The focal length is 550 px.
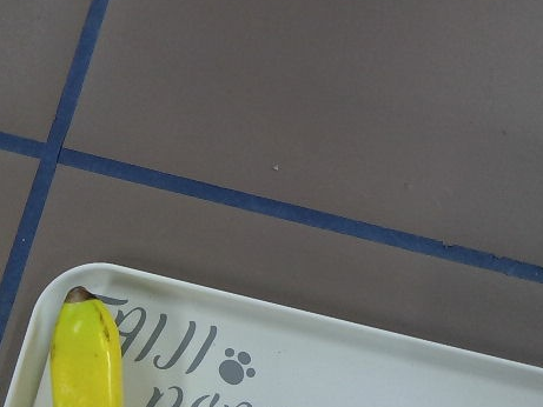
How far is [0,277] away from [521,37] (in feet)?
1.136

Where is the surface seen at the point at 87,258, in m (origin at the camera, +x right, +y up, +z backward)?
(-0.103, -0.031, -0.304)

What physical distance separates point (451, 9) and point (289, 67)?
11.3cm

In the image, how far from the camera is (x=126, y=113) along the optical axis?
324 millimetres

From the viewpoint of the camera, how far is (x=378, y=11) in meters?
0.352

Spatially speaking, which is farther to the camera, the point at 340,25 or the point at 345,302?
the point at 340,25

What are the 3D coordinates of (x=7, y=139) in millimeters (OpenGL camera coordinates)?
(-152, 37, -315)

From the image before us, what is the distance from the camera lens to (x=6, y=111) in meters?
0.318

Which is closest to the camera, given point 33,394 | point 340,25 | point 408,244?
point 33,394

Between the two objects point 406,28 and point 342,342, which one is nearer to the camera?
point 342,342

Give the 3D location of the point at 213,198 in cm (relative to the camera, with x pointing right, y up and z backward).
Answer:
(-3.4, 0.3, -31.8)

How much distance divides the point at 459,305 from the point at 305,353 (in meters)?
0.094

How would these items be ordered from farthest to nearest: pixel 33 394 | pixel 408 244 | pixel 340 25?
pixel 340 25
pixel 408 244
pixel 33 394

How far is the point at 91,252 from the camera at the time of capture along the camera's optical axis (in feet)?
1.000

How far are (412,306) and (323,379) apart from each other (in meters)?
0.066

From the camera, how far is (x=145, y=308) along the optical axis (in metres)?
0.300

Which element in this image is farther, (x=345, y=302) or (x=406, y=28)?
(x=406, y=28)

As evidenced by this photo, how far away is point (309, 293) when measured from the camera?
1.019ft

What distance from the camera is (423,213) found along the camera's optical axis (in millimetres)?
326

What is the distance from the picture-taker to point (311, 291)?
311mm

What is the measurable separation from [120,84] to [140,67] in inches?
0.62

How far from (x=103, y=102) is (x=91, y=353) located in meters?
0.148

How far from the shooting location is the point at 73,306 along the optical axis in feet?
0.868
